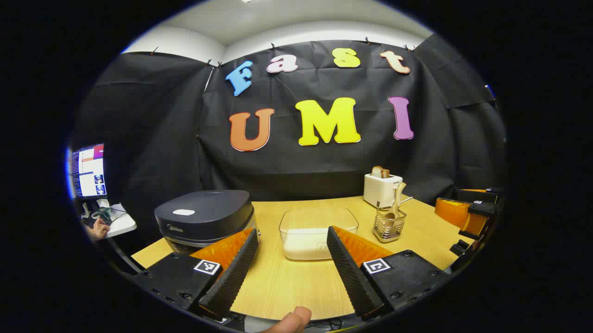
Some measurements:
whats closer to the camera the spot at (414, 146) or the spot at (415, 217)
The nearer to the camera, of the spot at (414, 146) and the spot at (415, 217), is the spot at (415, 217).
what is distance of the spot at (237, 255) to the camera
The spot at (237, 255) sits 8.7 cm from the camera.
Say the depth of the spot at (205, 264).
The z-distance from the camera to the spot at (205, 264) is 6.0 cm.
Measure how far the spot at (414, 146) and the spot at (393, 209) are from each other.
A string stretched from the spot at (414, 146) to the spot at (393, 209) would measure 58.2 cm.
